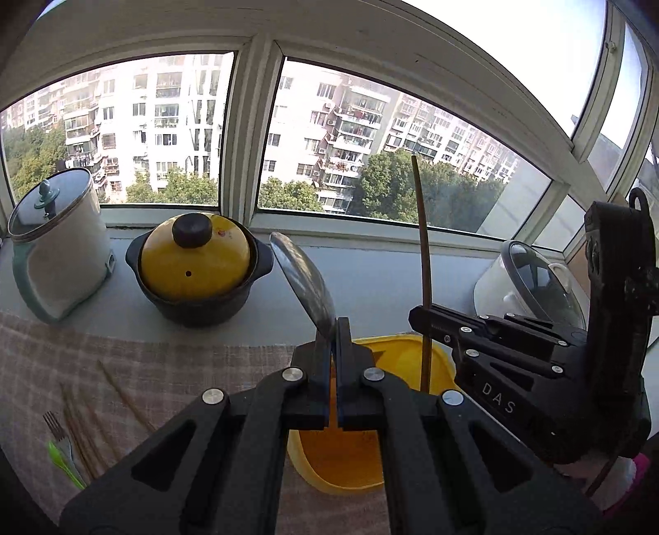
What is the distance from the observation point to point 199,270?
25.0cm

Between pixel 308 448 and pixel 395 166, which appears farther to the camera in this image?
pixel 395 166

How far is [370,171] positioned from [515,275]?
0.323m

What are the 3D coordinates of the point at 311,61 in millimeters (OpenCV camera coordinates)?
(-28, -281, 277)

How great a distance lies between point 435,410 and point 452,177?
1.826ft

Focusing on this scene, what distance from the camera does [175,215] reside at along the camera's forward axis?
39.9 cm

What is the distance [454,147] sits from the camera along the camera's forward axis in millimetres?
446

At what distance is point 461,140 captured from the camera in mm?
434

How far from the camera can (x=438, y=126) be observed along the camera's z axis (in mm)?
405

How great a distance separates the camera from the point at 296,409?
0.220 feet

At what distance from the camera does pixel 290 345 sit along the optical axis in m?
0.316

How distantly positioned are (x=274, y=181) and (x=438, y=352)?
375mm

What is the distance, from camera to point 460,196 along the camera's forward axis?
0.556m

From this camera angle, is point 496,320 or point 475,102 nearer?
point 496,320

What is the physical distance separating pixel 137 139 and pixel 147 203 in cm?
13.1

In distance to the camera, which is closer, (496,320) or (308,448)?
(496,320)

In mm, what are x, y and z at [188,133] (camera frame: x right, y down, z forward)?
(-227, -203, 323)
